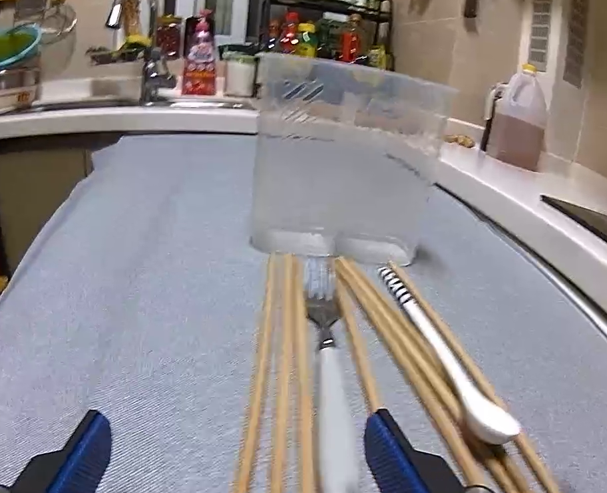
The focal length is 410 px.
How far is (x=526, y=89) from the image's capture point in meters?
0.803

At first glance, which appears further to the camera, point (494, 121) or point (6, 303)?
point (494, 121)

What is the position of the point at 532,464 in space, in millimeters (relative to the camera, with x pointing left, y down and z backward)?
(-119, 101, -160)

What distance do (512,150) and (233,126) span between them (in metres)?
0.620

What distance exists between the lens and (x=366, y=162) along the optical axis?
0.312 metres

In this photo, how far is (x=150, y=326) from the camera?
213 mm

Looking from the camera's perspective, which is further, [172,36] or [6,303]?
[172,36]

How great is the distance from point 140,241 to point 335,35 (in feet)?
3.730

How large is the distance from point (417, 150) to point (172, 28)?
115.8cm

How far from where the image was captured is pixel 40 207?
0.732m

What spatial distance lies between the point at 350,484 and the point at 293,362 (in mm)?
82

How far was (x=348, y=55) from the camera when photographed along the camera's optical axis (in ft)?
3.790

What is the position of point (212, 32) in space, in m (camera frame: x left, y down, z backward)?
(0.258, -0.690, -1.156)

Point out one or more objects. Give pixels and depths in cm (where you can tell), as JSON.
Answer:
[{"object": "grey cloth", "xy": [140, 307], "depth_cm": 22.8}, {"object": "white-handled fork", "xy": [332, 406], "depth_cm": 17.0}, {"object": "clear plastic two-compartment holder", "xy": [345, 160]}]

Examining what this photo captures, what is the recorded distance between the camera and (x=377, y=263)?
34.0cm

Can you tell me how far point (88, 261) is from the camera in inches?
10.62

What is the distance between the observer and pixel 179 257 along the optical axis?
294mm

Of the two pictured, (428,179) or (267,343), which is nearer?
(267,343)
